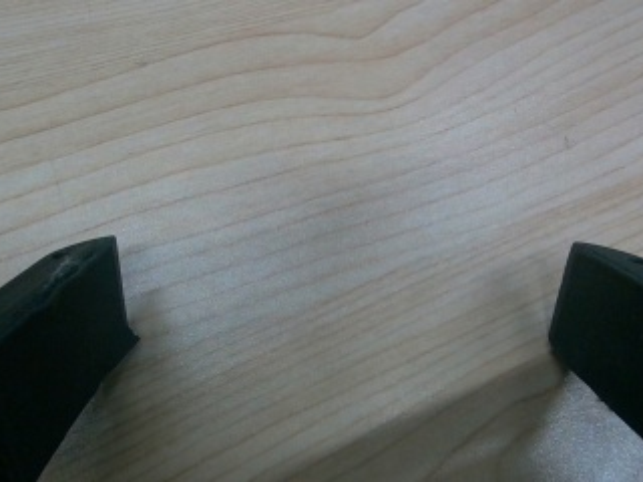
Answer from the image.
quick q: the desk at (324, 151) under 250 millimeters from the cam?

yes

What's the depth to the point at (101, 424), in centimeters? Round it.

9 centimeters

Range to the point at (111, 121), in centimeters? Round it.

12 centimeters

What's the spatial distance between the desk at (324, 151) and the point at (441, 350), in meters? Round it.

0.06 meters

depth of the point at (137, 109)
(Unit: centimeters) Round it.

12 centimeters

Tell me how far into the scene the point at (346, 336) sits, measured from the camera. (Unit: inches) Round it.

4 inches

